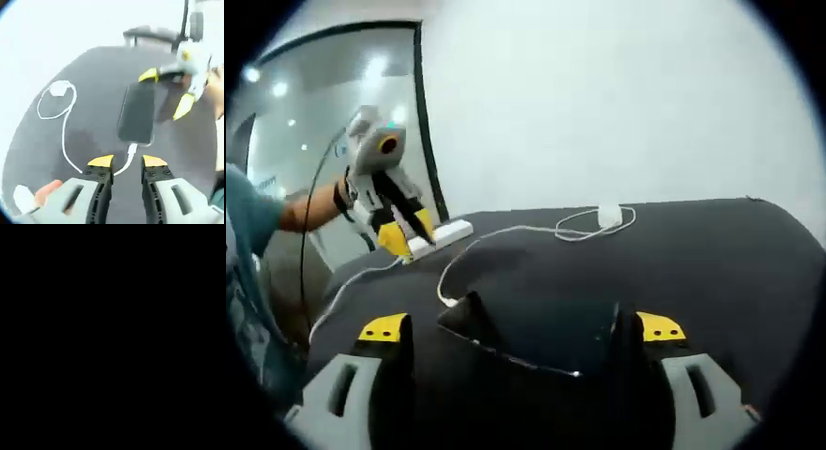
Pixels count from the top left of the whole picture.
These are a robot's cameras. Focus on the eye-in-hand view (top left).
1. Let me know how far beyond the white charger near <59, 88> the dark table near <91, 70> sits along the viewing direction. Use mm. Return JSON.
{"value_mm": 91}
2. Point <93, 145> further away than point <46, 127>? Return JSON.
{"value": false}
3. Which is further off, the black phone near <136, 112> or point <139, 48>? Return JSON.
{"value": "point <139, 48>"}
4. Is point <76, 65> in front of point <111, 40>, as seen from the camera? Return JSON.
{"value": true}
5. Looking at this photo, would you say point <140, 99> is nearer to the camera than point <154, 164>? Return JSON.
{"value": false}
